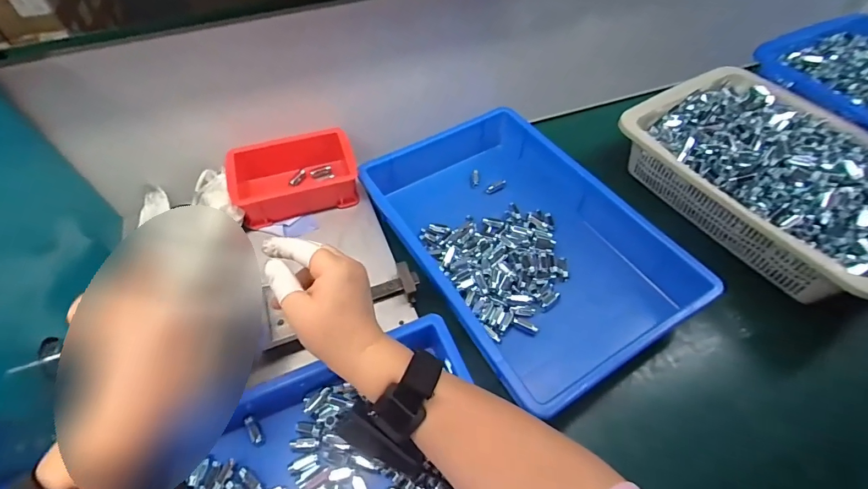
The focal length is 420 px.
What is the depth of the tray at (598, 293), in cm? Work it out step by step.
Edge pixels: (461, 124), (630, 359)
Real size ≈ 34.6 cm
Apparent size = √((630 − 461)² + (359 − 124)²) = 289 px
Distance from the camera = focal length × real size / apparent size = 420 × 34.6 / 289 = 50.3 cm
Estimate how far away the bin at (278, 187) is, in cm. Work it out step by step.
Edge pixels: (228, 193), (356, 161)
Real size ≈ 16.9 cm
Apparent size = √((356 − 228)² + (193 − 161)²) = 132 px
Distance from the camera = focal length × real size / apparent size = 420 × 16.9 / 132 = 53.8 cm
